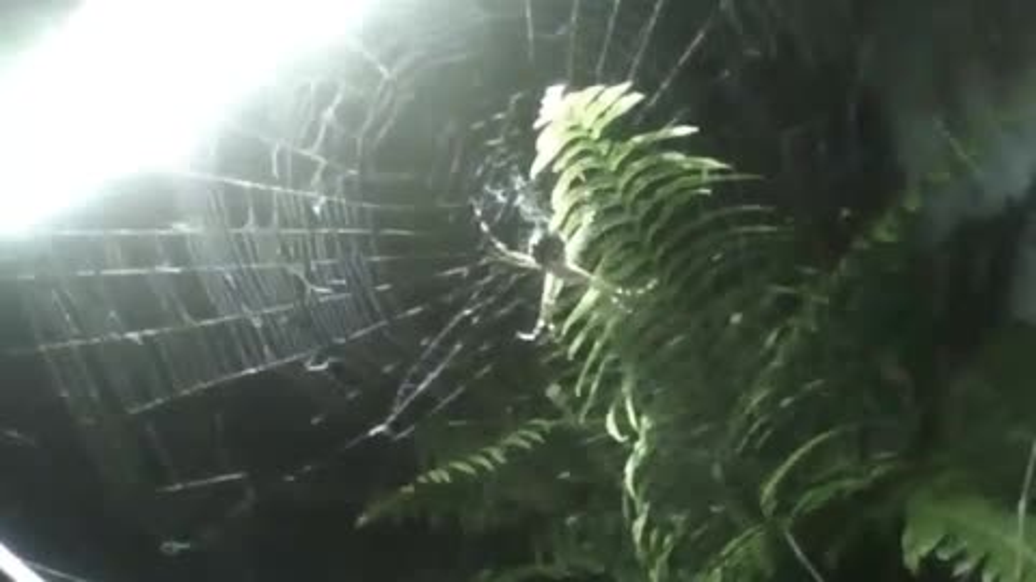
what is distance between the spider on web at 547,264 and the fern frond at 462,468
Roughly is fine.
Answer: That's roughly 70mm.
